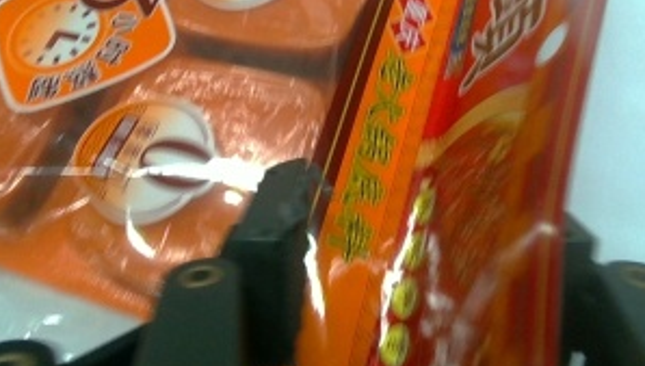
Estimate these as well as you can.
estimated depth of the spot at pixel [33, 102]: 132mm
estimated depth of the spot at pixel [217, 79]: 129mm
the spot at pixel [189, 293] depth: 68mm
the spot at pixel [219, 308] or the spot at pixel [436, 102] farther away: The spot at pixel [436, 102]
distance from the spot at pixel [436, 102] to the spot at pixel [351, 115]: 24mm
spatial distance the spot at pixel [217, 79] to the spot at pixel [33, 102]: 51mm
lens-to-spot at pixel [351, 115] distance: 125mm
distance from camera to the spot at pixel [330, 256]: 113mm
